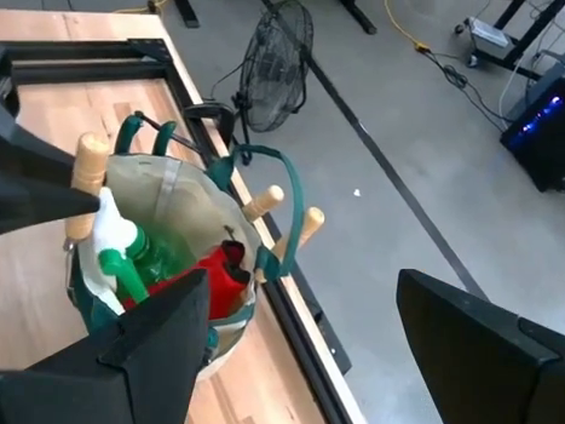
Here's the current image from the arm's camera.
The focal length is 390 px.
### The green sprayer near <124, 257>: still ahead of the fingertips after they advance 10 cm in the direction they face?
Yes

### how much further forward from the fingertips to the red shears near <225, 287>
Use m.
0.185

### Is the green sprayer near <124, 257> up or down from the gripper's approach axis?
down

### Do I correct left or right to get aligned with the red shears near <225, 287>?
left

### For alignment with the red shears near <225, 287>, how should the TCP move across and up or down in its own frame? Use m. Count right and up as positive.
-0.050, -0.113

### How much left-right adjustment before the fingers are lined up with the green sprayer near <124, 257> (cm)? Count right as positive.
-12.0

